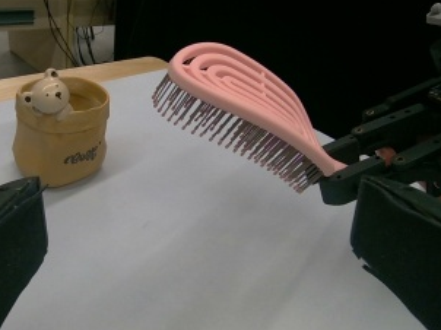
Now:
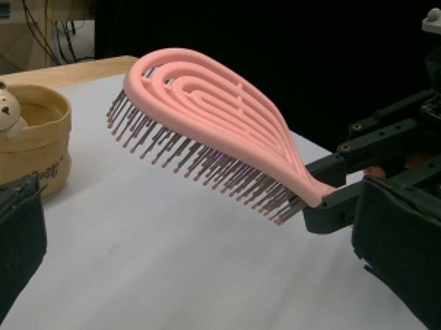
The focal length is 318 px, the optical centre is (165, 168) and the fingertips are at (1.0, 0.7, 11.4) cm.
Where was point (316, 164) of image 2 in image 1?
[331, 144]
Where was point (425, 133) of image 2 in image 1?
[432, 116]
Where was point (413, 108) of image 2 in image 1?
[422, 94]
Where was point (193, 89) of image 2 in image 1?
[224, 75]
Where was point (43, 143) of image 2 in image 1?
[85, 127]
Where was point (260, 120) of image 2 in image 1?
[281, 103]
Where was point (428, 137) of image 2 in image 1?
[435, 120]
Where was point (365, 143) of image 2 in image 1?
[377, 126]
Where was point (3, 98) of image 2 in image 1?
[56, 84]
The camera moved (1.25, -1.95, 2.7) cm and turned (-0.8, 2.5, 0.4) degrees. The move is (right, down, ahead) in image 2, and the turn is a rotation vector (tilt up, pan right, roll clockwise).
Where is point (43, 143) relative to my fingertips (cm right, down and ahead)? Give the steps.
Same point in image 1: (85, 127)
Lens distortion: small
Without the rotation = (85, 127) rotated by (0.8, -2.5, -0.4) degrees = (70, 123)
Disparity in x = 70 − 43 = 27 px
Pixels from centre = 70 − 165 = -95 px
Depth = (focal length × move right − pixels from centre × move ahead) / disparity = (318 × 1.25 − (-95) × 2.7) / 27 = (397.5 − (-256.5)) / 27 = 654 / 27 = 24.2 cm
Right of the camera = (x − centre x) × depth / focal length = (43 − 165) × 24.2 / 318 = -9.3 cm
Down from the camera = (y − centre y) × depth / focal length = (143 − 168) × 24.2 / 318 = -1.9 cm
From the fingertips = (right, down, depth) − fingertips = (-9.3, -1.9, 24.2) − (1.0, 0.7, 11.4) = (-10.3, -2.6, 12.8) cm
Between the fingers? no
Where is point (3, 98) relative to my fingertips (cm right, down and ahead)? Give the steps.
Same point in image 1: (56, 84)
Lens distortion: small
Without the rotation = (56, 84) rotated by (0.8, -2.5, -0.4) degrees = (39, 79)
Disparity in x = 39 − 3 = 36 px
Pixels from centre = 39 − 165 = -126 px
Depth = (focal length × move right − pixels from centre × move ahead) / disparity = (318 × 1.25 − (-126) × 2.7) / 36 = (397.5 − (-340.2)) / 36 = 737.7 / 36 = 20.5 cm
Right of the camera = (x − centre x) × depth / focal length = (3 − 165) × 20.5 / 318 = -10.4 cm
Down from the camera = (y − centre y) × depth / focal length = (98 − 168) × 20.5 / 318 = -4.5 cm
From the fingertips = (right, down, depth) − fingertips = (-10.4, -4.5, 20.5) − (1.0, 0.7, 11.4) = (-11.4, -5.2, 9.1) cm
Between the fingers? no
